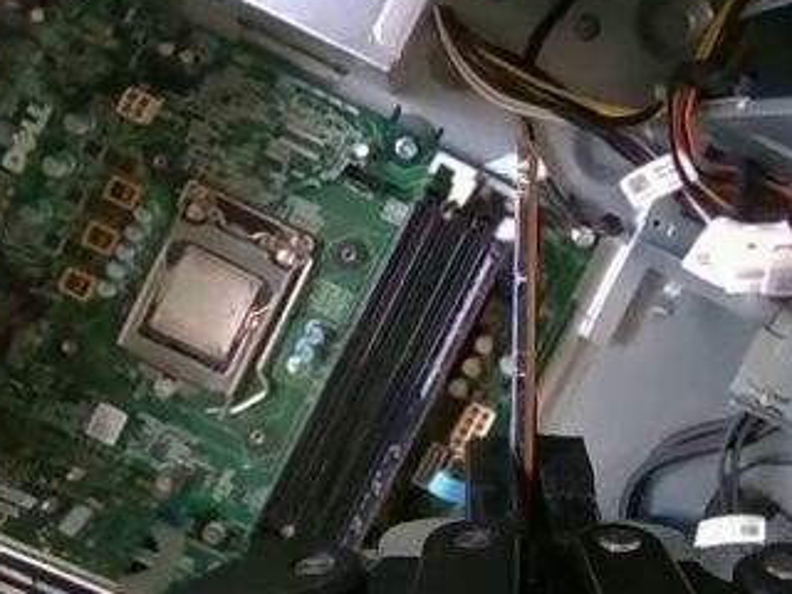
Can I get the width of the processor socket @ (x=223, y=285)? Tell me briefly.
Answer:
To fit around the processor socket @ (x=223, y=285), the fingers should spread 50 millimeters.
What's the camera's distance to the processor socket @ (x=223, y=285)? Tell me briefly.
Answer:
Relative to the camera, the processor socket @ (x=223, y=285) sits at a depth of 349 millimeters.
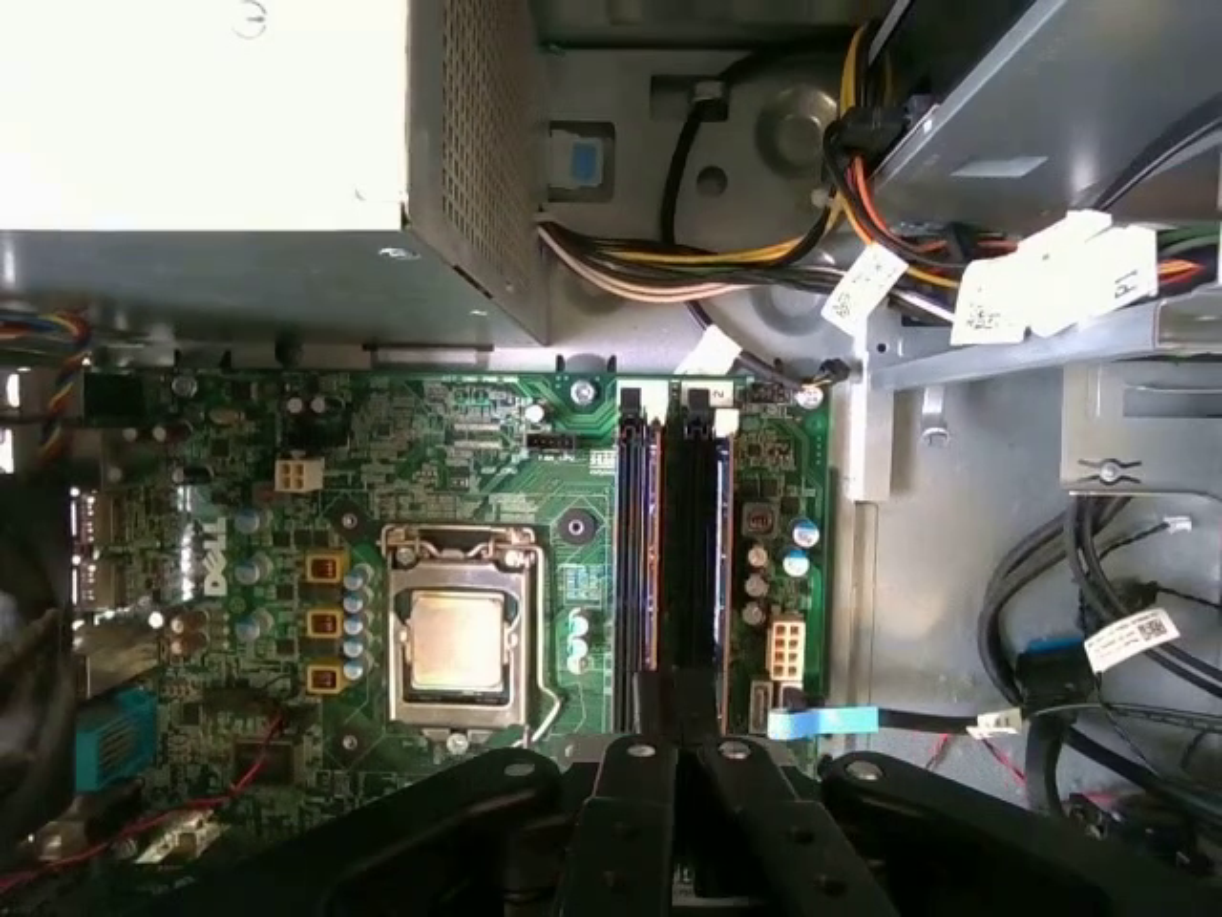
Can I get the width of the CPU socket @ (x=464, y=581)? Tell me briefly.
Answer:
To fit around the CPU socket @ (x=464, y=581), the fingers should spread 47 millimeters.
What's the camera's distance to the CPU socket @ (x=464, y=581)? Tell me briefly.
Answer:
Relative to the camera, the CPU socket @ (x=464, y=581) sits at a depth of 242 millimeters.
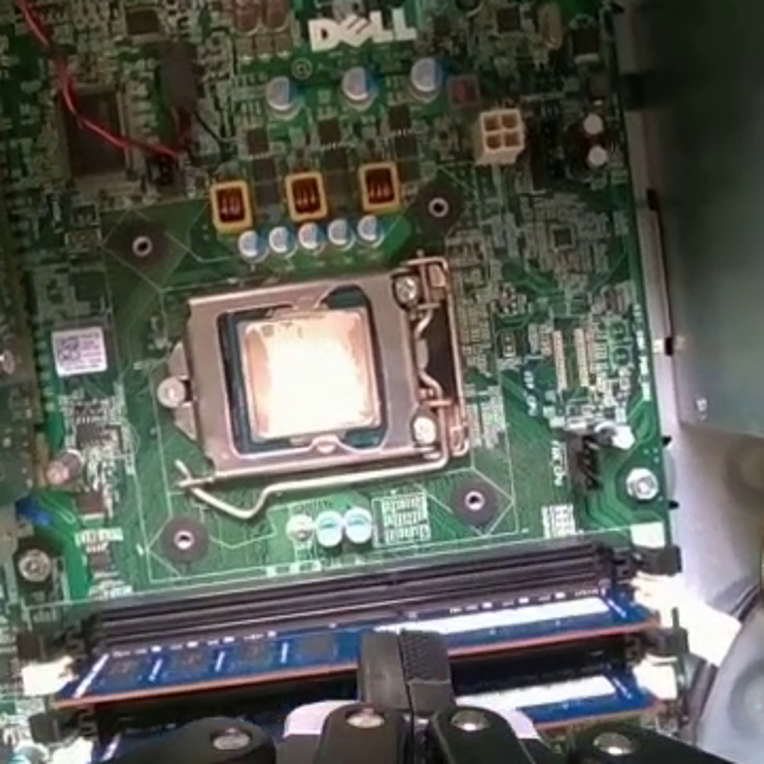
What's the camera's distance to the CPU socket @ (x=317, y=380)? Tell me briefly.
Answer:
Relative to the camera, the CPU socket @ (x=317, y=380) sits at a depth of 209 millimeters.
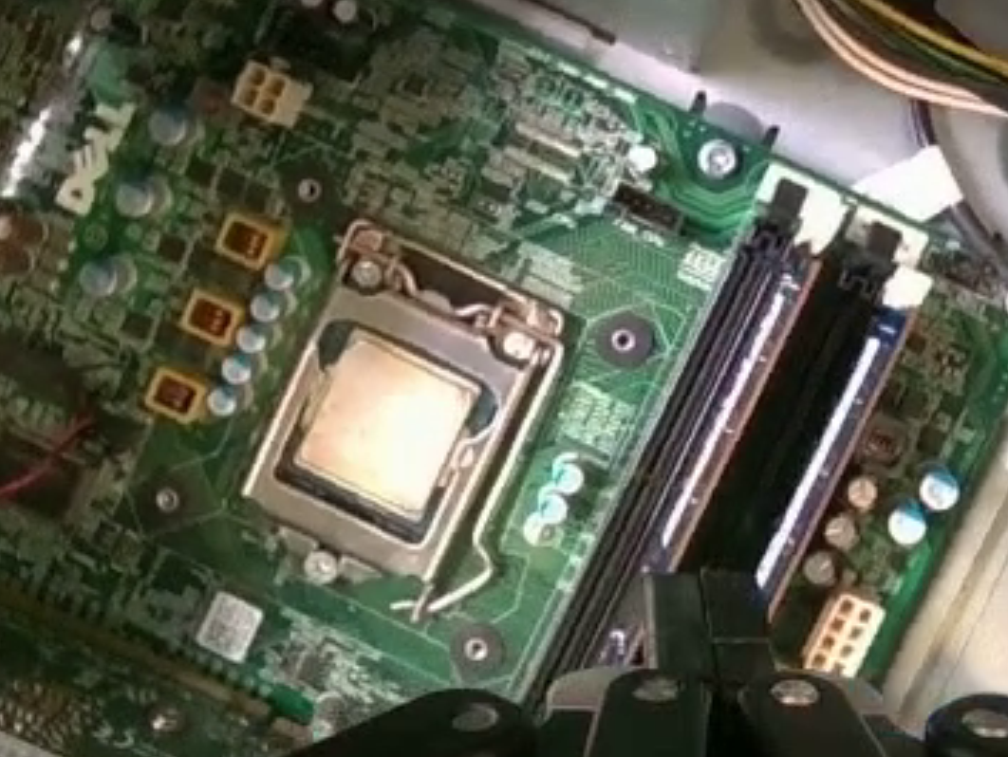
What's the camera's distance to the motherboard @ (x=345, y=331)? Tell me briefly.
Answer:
Relative to the camera, the motherboard @ (x=345, y=331) sits at a depth of 239 millimeters.
